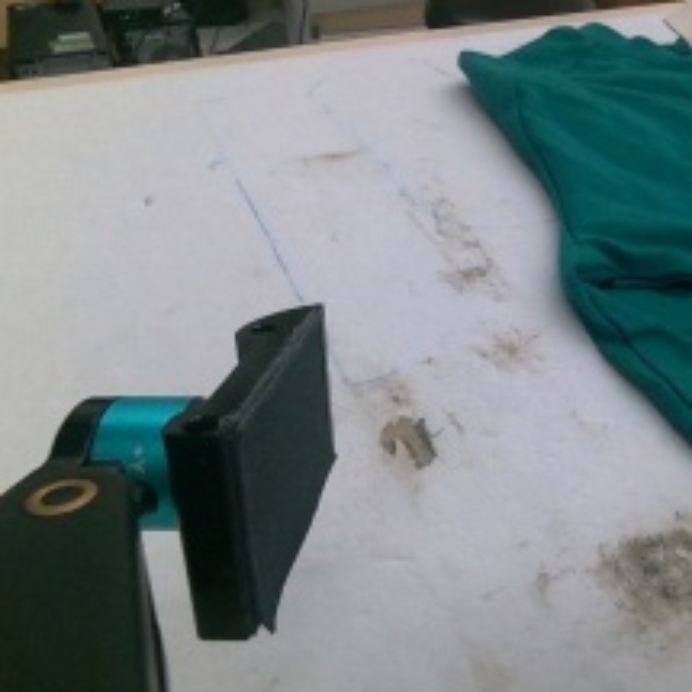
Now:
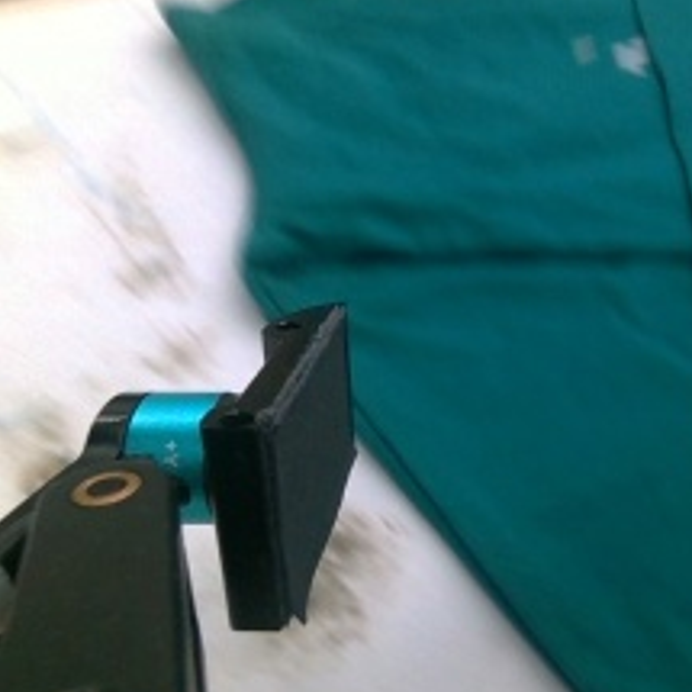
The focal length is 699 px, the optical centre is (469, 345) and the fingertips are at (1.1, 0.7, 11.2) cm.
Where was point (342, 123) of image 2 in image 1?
[636, 166]
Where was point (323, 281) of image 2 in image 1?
[641, 300]
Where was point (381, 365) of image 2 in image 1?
out of view
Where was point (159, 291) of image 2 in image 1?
[481, 292]
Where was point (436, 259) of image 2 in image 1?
out of view
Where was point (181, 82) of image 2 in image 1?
[475, 117]
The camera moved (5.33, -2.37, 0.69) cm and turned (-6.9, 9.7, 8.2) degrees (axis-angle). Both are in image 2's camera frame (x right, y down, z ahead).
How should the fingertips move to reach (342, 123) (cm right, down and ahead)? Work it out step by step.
Match in image 1: (636, 166)
Lens distortion: small
With the camera's turn undone = (636, 166) rotated by (6.9, -9.7, -8.2) degrees = (486, 64)
Parallax in x = 486 - 342 = 144 px
Pixels from centre = 486 - 469 = 17 px
Depth = (focal length * move right - pixels from centre * move ahead) / parallax = (699 * 5.33 - 17 * 0.69) / 144 = (3725.67 - 11.73) / 144 = 3713.94 / 144 = 25.8 cm
Right of the camera = (x - centre x) * depth / focal length = (342 - 469) * 25.8 / 699 = -4.7 cm
Down from the camera = (y - centre y) * depth / focal length = (123 - 345) * 25.8 / 699 = -8.2 cm
Offset = (right, down, depth) - fingertips = (-4.7, -8.2, 25.8) - (1.1, 0.7, 11.2) = (-5.8, -8.9, 14.6) cm
Between the fingers? no
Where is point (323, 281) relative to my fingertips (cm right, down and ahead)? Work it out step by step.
Match in image 1: (641, 300)
Lens distortion: small
With the camera's turn undone = (641, 300) rotated by (6.9, -9.7, -8.2) degrees = (507, 201)
Parallax in x = 507 - 323 = 184 px
Pixels from centre = 507 - 469 = 38 px
Depth = (focal length * move right - pixels from centre * move ahead) / parallax = (699 * 5.33 - 38 * 0.69) / 184 = (3725.67 - 26.22) / 184 = 3699.45 / 184 = 20.1 cm
Right of the camera = (x - centre x) * depth / focal length = (323 - 469) * 20.1 / 699 = -4.2 cm
Down from the camera = (y - centre y) * depth / focal length = (281 - 345) * 20.1 / 699 = -1.8 cm
Offset = (right, down, depth) - fingertips = (-4.2, -1.8, 20.1) - (1.1, 0.7, 11.2) = (-5.3, -2.5, 8.9) cm
Between the fingers? no
